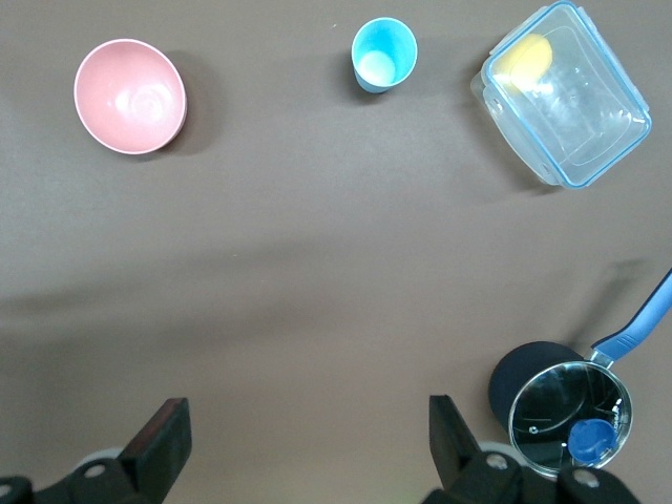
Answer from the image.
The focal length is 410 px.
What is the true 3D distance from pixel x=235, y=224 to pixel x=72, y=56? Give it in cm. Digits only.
31
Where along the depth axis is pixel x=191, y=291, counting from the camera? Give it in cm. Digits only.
59
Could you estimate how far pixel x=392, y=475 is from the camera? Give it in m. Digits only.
0.65
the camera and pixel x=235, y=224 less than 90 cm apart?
yep
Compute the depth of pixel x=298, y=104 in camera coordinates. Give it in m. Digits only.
0.55
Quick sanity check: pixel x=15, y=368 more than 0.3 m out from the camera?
yep
